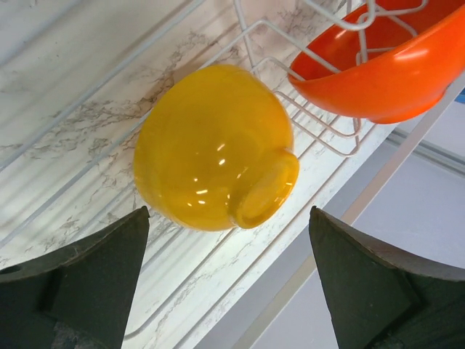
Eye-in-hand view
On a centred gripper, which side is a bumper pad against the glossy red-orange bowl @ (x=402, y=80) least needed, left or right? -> left
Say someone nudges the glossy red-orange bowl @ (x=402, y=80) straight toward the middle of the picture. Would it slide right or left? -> left
